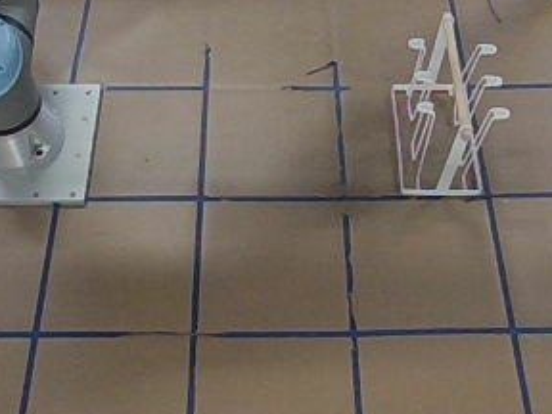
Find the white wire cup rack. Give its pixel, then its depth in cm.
(439, 137), 122.8 cm
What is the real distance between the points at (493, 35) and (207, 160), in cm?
60.7
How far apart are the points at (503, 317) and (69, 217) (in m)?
0.704
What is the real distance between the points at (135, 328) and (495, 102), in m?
0.746
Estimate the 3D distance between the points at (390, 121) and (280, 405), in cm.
54.3
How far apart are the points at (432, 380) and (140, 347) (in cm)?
43.0
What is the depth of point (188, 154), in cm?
122.5
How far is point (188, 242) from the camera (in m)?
1.138
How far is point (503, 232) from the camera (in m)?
1.143
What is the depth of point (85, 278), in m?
1.110
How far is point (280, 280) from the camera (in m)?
1.109
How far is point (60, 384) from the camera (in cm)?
102.8
